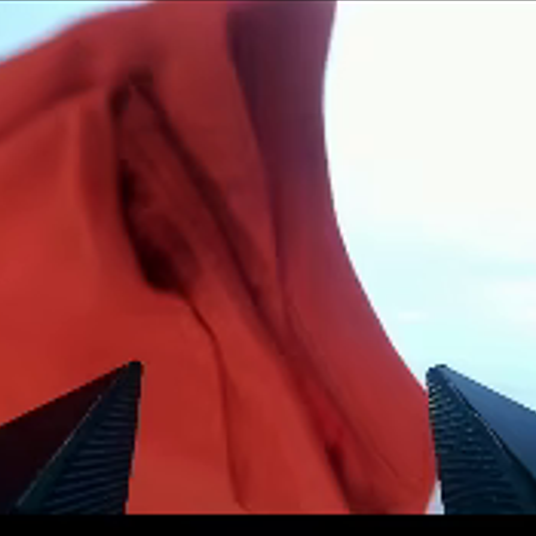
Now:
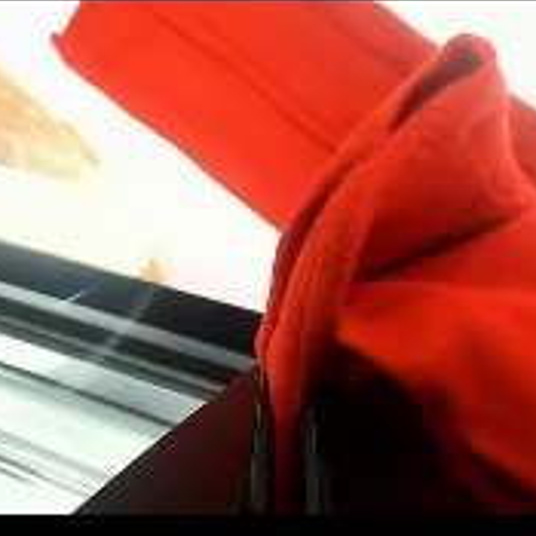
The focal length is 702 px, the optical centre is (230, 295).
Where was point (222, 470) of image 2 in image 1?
on the gripper
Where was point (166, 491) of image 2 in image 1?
on the gripper
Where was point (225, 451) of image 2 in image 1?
on the gripper
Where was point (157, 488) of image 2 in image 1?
on the gripper
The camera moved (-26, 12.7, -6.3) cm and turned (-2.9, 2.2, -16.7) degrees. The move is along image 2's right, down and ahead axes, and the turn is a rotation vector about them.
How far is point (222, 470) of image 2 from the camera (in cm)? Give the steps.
Same point in image 1: it moves with the camera, so can't triangulate
Depth by eye ~ 11.8 cm
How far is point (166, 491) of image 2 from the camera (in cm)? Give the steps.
Same point in image 1: it moves with the camera, so can't triangulate
Depth by eye ~ 10.9 cm
